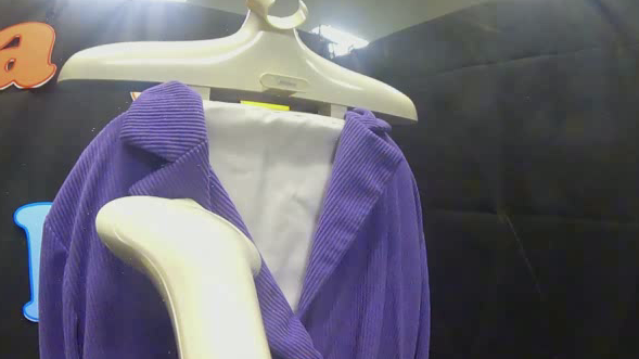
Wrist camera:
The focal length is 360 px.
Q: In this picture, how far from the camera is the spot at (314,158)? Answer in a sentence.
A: The spot at (314,158) lies at roughly 32.2 centimetres from the camera.
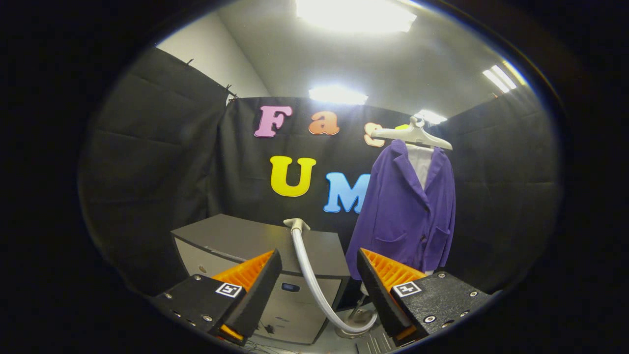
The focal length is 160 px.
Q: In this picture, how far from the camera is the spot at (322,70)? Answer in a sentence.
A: The spot at (322,70) lies at roughly 191.3 centimetres from the camera.
